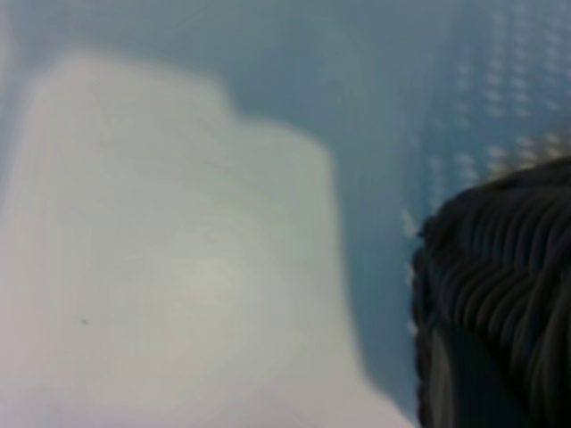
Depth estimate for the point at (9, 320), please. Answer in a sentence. The camera's distance to the point at (9, 320) comes out to 13.9 cm.
